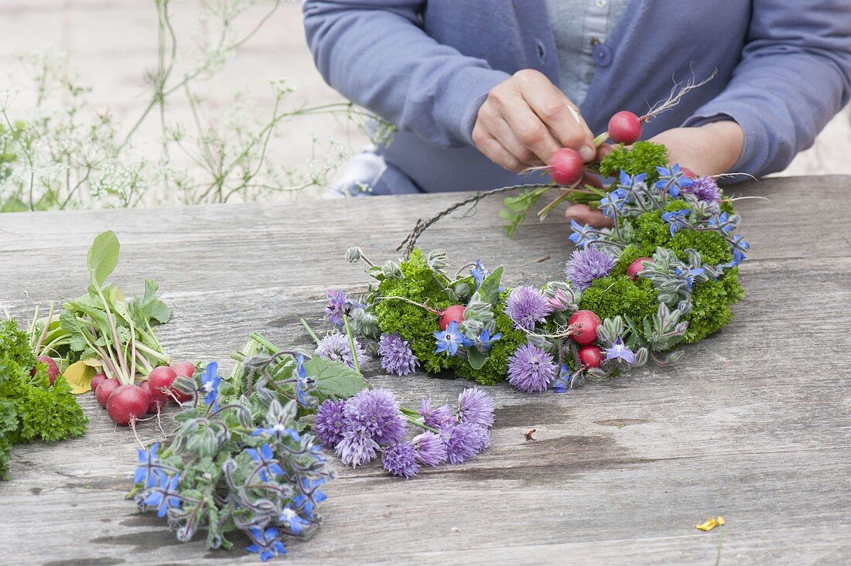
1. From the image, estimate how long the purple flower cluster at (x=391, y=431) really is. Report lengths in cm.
13.0cm
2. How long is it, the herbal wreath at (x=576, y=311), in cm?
33.7cm
